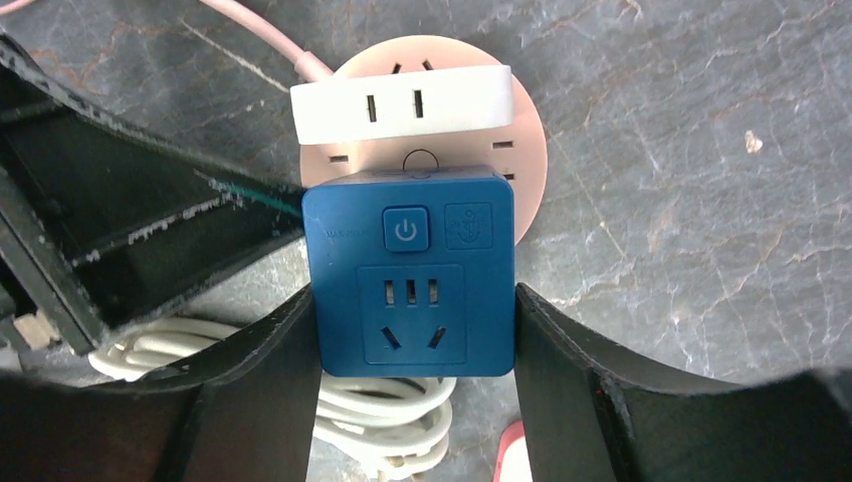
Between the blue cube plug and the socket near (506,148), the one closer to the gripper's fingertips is the blue cube plug.
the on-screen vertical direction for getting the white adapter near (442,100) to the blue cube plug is down
